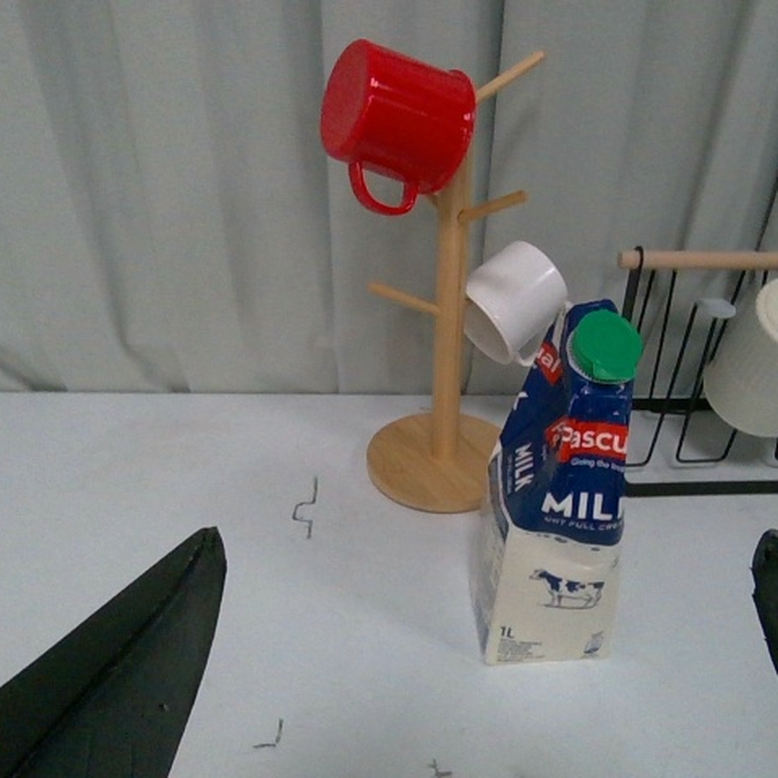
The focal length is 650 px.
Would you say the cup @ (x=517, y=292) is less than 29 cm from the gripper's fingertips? No.
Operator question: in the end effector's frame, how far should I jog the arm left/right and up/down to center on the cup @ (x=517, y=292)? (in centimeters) Shift 6.3 cm right and 9.6 cm down.
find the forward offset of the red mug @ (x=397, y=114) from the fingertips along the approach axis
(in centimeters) Still 30.2 cm.
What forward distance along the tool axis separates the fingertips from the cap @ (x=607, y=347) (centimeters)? The cap @ (x=607, y=347): 17.8 cm.
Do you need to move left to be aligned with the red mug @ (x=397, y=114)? Yes.
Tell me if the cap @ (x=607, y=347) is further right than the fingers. Yes.
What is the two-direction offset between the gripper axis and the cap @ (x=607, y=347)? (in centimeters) It's 7.4 cm right and 5.2 cm down in the gripper's frame.
